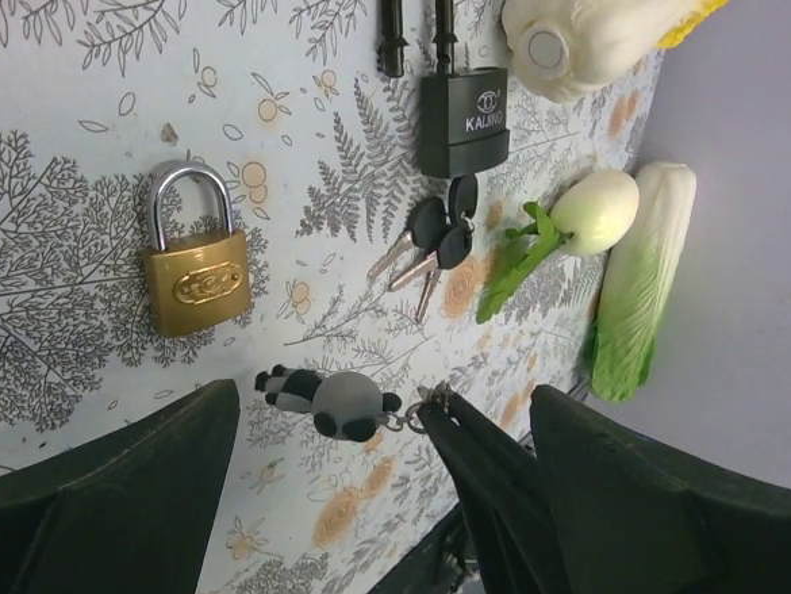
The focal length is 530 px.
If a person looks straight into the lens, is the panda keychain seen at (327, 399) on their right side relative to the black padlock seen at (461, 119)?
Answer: yes
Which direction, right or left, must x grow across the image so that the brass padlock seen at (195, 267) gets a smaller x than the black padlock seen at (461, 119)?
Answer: right
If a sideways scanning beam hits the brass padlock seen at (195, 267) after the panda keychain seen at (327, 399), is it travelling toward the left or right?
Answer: left
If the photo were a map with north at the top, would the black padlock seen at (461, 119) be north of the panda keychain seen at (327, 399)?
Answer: yes
